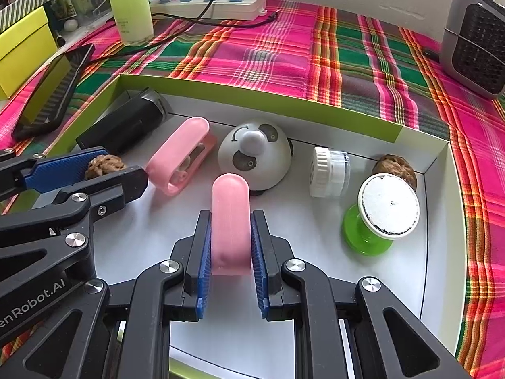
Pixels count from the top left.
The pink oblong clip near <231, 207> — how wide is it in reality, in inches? 0.7 inches
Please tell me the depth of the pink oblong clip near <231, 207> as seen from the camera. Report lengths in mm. 109 millimeters
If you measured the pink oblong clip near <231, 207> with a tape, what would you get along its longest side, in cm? 4.8 centimeters
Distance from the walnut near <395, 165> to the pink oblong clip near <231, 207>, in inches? 3.7 inches
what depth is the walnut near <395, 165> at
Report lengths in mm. 116 millimeters
